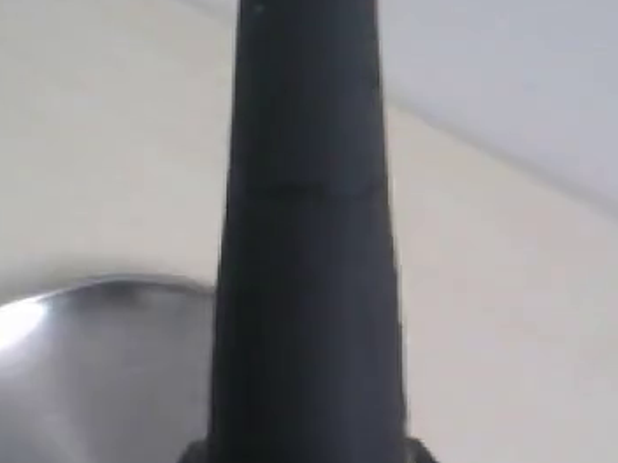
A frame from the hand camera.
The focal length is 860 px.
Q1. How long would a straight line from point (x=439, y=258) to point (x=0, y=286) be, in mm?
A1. 211 millimetres.

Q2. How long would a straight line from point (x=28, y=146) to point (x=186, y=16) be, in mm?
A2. 149 millimetres.

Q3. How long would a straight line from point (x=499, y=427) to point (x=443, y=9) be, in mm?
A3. 215 millimetres.

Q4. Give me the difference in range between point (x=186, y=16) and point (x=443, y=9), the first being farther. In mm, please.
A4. 104 millimetres.

